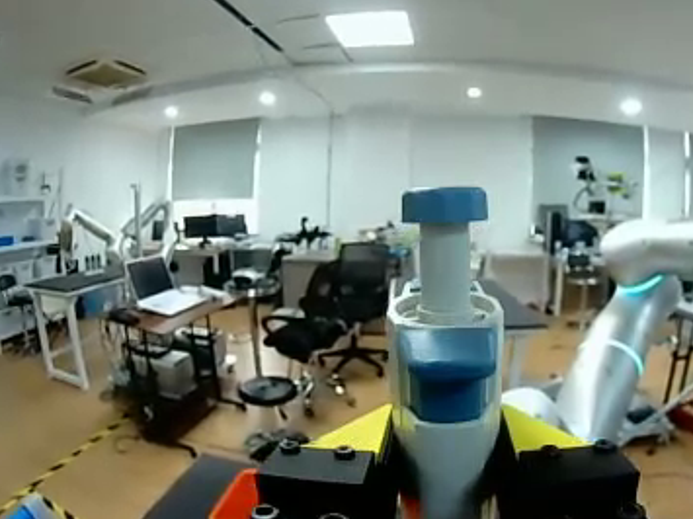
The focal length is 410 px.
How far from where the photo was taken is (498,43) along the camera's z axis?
287.3 cm

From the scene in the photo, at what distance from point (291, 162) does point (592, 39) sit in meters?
3.988

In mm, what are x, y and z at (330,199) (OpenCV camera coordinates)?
(-216, -774, 5432)

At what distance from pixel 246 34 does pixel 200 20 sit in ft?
1.481

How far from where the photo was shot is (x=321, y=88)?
421.3 centimetres

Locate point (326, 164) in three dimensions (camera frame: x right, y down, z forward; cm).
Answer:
(-28.3, -123.5, 538.9)

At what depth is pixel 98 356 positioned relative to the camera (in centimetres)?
319.1

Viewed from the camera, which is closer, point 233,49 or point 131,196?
point 233,49

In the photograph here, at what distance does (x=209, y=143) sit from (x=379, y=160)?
2.567 m

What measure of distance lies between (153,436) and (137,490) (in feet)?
1.679

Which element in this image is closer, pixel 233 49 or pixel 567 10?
pixel 567 10

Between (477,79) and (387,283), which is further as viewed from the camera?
(477,79)

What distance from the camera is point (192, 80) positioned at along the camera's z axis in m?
3.902

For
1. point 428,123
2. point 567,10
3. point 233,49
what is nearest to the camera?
point 567,10

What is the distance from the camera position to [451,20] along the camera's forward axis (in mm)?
2564

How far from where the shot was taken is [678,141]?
13.851ft

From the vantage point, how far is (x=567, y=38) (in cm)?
251.9

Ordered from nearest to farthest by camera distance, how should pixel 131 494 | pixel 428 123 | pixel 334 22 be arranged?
pixel 131 494, pixel 334 22, pixel 428 123

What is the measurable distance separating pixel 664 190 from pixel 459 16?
408.6cm

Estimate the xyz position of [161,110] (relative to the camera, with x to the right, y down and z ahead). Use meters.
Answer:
(-2.439, -1.816, 4.656)

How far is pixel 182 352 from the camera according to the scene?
8.658ft

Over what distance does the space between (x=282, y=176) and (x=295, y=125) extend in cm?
70.6

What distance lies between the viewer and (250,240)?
555.4 cm
